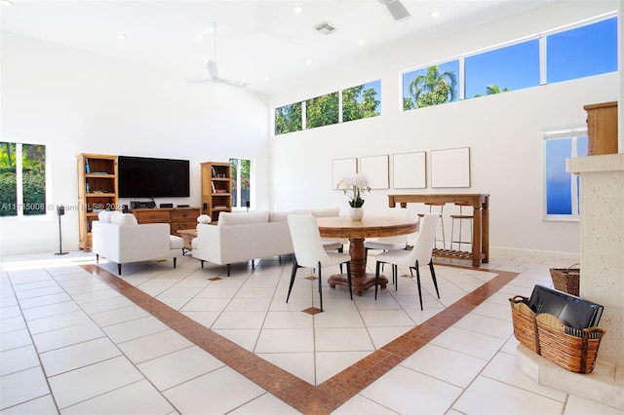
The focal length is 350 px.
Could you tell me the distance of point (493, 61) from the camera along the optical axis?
20.3 ft

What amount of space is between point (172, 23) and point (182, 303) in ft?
16.2

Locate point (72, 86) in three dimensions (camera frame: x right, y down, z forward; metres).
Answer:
(-4.68, -2.37, 6.77)

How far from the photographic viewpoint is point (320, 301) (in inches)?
129

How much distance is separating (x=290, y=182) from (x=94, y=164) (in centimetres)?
457

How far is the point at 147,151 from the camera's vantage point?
25.5 feet

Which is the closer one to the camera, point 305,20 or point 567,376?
point 567,376

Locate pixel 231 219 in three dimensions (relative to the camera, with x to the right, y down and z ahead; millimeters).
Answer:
(-1056, 160, 4543)

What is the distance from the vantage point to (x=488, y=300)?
339cm

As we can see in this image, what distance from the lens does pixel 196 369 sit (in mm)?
2082

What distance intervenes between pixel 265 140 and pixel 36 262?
20.2ft

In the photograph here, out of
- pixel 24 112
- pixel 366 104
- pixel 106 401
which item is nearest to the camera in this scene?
pixel 106 401

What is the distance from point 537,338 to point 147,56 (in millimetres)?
8116

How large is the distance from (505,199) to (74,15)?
7741mm

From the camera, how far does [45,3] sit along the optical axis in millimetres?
5188

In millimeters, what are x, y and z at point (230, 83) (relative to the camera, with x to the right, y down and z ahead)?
(-1553, -2372, 6605)

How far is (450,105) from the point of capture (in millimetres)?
6543

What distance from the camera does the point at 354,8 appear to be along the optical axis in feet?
18.3

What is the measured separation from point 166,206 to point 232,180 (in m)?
2.07

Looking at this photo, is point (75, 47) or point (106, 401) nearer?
point (106, 401)

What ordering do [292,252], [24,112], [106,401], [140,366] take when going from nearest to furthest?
[106,401] → [140,366] → [292,252] → [24,112]

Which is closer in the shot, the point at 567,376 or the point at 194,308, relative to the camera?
the point at 567,376

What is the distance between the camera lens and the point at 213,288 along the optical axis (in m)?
3.92
